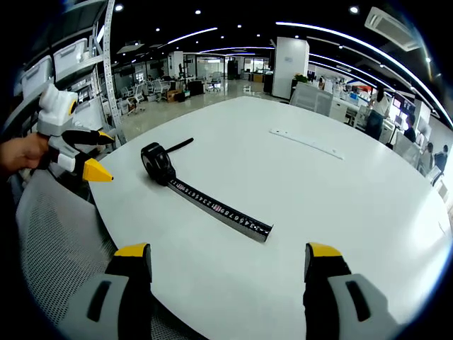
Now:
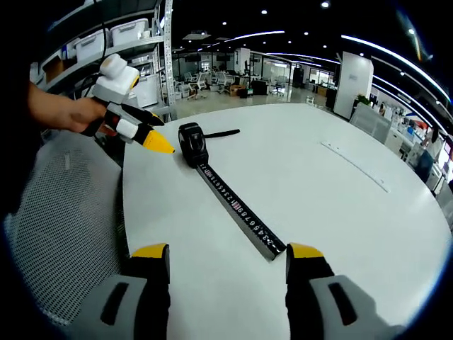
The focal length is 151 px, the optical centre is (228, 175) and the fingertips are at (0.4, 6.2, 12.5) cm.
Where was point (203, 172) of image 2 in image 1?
[176, 187]
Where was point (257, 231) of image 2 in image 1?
[243, 223]
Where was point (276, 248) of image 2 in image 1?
[264, 230]
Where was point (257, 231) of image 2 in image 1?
[243, 222]
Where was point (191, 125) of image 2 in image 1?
[153, 146]
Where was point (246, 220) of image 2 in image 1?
[231, 217]
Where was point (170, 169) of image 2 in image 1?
[144, 193]
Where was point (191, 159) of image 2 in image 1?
[161, 178]
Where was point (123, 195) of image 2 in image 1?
[108, 230]
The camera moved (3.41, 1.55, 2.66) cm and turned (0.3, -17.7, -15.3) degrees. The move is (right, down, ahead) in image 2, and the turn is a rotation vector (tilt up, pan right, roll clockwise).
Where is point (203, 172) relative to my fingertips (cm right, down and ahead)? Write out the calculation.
Match in image 1: (176, 187)
Lens distortion: too large to triangulate
Estimated depth ≈ 30.4 cm
Right of the camera = (x - centre x) × depth / focal length = (203 - 228) × 30.4 / 151 = -5.0 cm
Down from the camera = (y - centre y) × depth / focal length = (172 - 175) × 30.4 / 151 = -0.6 cm
Offset = (right, down, depth) - fingertips = (-5.0, -0.6, 30.4) - (0.4, 6.2, 12.5) = (-5.4, -6.8, 17.9) cm
If I closed now, would that point be between the fingertips? no
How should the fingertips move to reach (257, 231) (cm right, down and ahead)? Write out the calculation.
Match in image 1: (243, 223)
Lens distortion: too large to triangulate
Estimated depth ≈ 20.0 cm
Right of the camera ≈ 4.0 cm
Down from the camera ≈ 7.9 cm
Offset = (right, down, depth) - fingertips = (4.0, 7.9, 20.0) - (0.4, 6.2, 12.5) = (3.6, 1.7, 7.5) cm
If I closed now, would that point be between the fingertips? no
